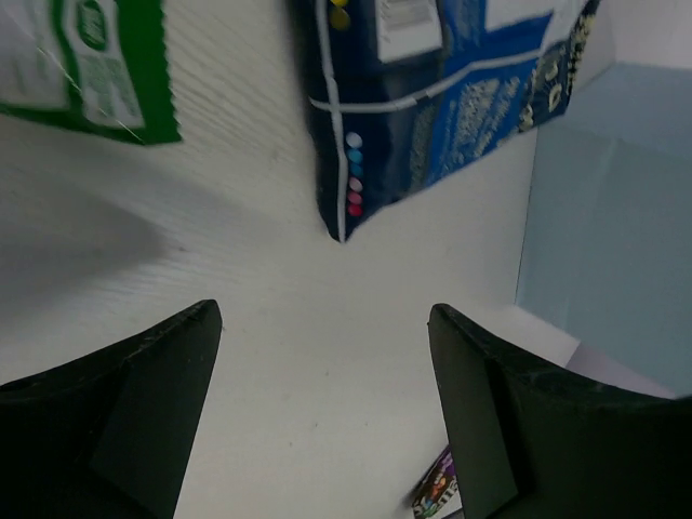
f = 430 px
Query: Camera-wise, the paper bag at (606, 216) or pixel (224, 309), which is closer?
Result: pixel (224, 309)
Query: From the camera, how far is pixel (268, 382) (cm)?
Result: 23.3
Query: Which is closer to where the photo was taken from, pixel (461, 360) or pixel (591, 161)?
Result: pixel (461, 360)
Query: What is the Euclidean distance between the paper bag at (606, 216) and pixel (268, 382) (cm)?
Result: 25.5
Query: Pixel (144, 18) and pixel (273, 416): which of them is farther from the lens?
Result: pixel (273, 416)
Query: the camera and pixel (527, 38) more than 40 centimeters apart?
Result: No
